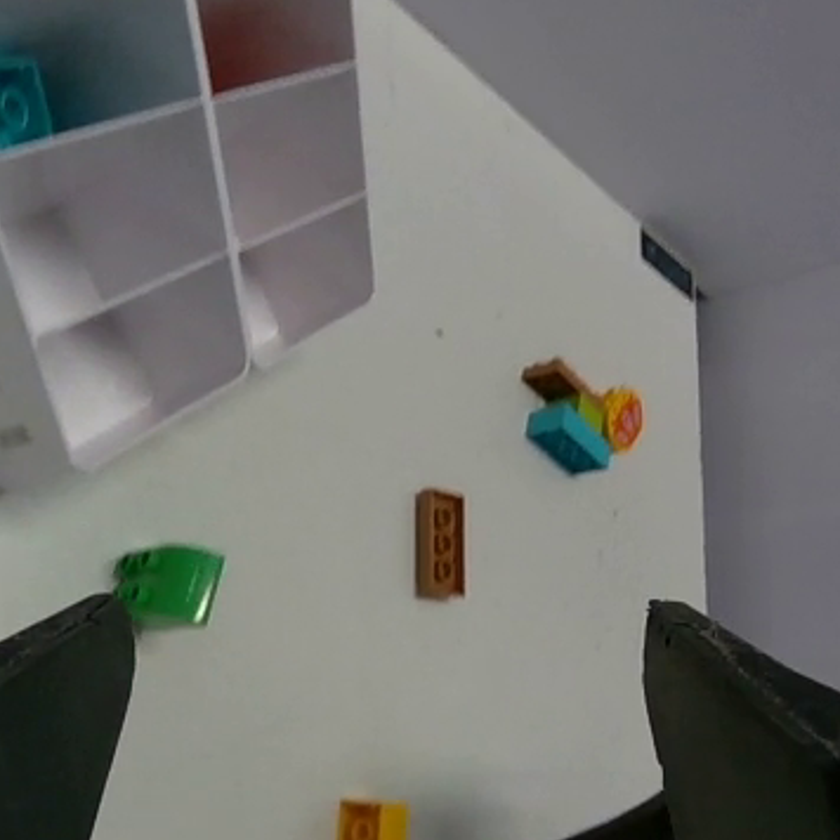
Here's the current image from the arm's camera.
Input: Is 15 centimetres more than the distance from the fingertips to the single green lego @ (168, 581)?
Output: no
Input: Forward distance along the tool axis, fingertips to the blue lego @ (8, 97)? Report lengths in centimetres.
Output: roughly 23.7 centimetres
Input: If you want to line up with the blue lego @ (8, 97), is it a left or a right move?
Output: left
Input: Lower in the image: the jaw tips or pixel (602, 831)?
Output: pixel (602, 831)
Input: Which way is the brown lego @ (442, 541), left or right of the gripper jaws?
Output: right
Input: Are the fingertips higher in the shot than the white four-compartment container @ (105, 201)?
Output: no
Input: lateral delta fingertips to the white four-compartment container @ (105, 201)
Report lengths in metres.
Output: 0.124 metres left
